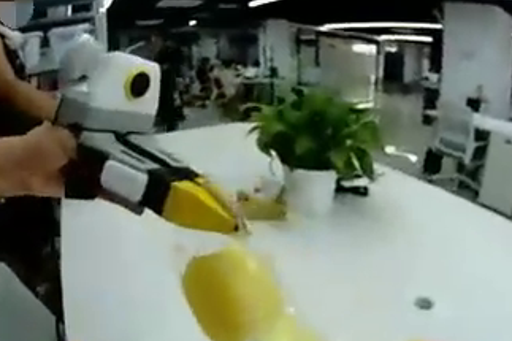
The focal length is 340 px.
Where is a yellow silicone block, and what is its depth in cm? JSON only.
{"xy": [230, 287], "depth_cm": 22.1}
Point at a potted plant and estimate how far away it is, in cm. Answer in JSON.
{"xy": [325, 138], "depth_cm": 80.2}
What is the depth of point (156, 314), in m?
0.555
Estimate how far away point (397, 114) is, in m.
5.293
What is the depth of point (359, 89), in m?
5.500
